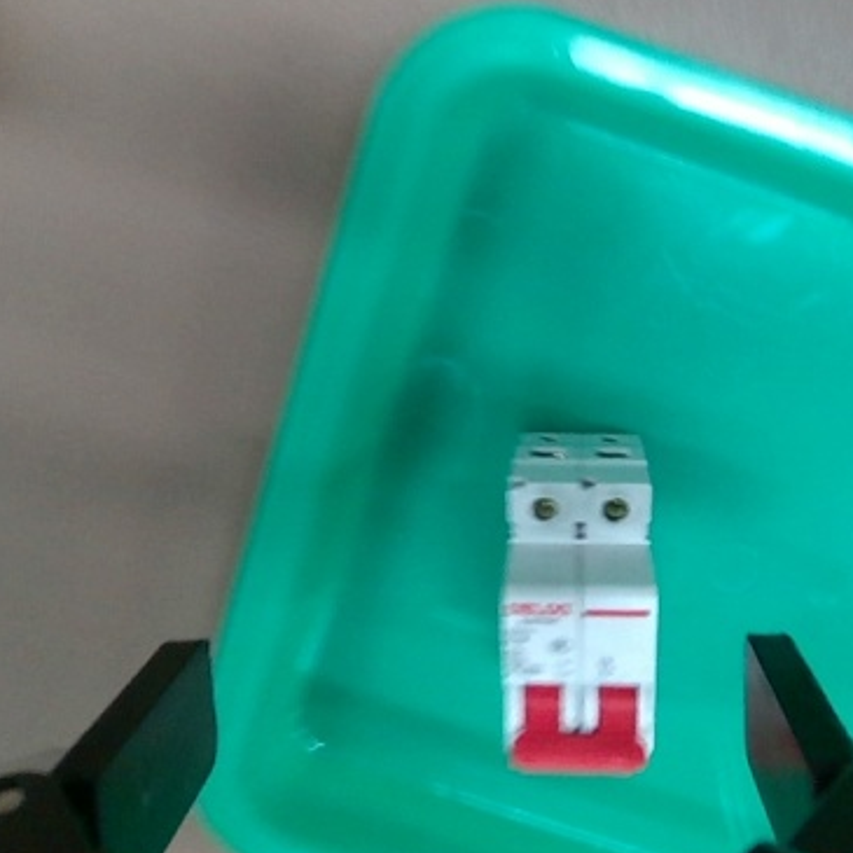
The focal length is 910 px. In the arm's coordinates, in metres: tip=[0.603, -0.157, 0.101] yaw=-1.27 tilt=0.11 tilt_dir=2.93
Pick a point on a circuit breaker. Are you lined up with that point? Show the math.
Circuit breaker: at (576, 604)
Spot straight below the gripper: (506, 507)
Error right in the picture: about 0.017 m
Error up in the picture: about -0.015 m
Picture right, in the arm's axes = (cos(yaw), sin(yaw)) = (cos(-1.27), sin(-1.27)) = (0.296, -0.955)
Picture up, in the arm's axes = (-sin(yaw), cos(yaw)) = (0.955, 0.296)
Move = error right * picture right + error up * picture up = 0.017 * (0.296, -0.955) + (-0.015) * (0.955, 0.296) = (-0.009, -0.021) m
Goal = tip + move = (0.603, -0.157) + (-0.009, -0.021) = (0.594, -0.178) m
Distance to move = sqrt((-0.009)^2 + (-0.021)^2) = 0.023 m
Lined up (within 0.02 m)? 0.023 >= 0.02, so no
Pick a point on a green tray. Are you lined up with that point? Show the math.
Green tray: at (487, 181)
Spot straight below the gripper: (506, 507)
Error right in the picture: about -0.008 m
Error up in the picture: about 0.079 m
Picture right, in the arm's axes = (cos(yaw), sin(yaw)) = (cos(-1.27), sin(-1.27)) = (0.296, -0.955)
Picture up, in the arm's axes = (-sin(yaw), cos(yaw)) = (0.955, 0.296)
Move = error right * picture right + error up * picture up = -0.008 * (0.296, -0.955) + 0.079 * (0.955, 0.296) = (0.073, 0.031) m
Goal = tip + move = (0.603, -0.157) + (0.073, 0.031) = (0.676, -0.126) m
Distance to move = sqrt(0.073^2 + 0.031^2) = 0.079 m
Lined up (within 0.02 m)? 0.079 >= 0.02, so no
